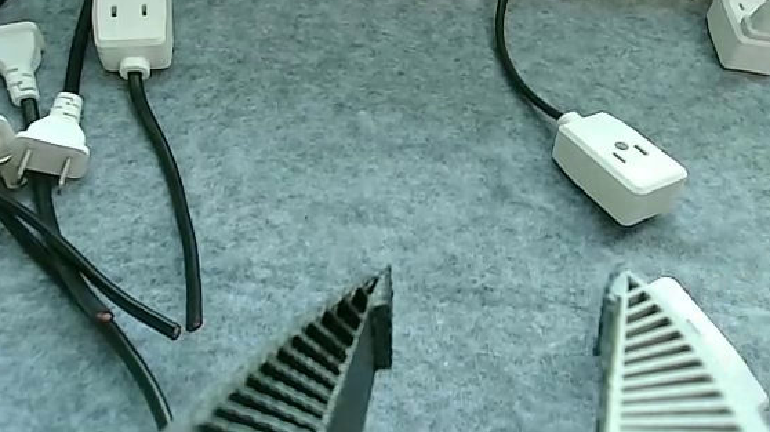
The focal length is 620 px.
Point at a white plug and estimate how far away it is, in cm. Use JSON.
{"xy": [634, 180], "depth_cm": 23.6}
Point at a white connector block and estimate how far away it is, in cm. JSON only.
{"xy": [50, 148], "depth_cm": 22.1}
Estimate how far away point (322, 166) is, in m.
0.25
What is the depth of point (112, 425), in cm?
17.9
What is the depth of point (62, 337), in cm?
19.3
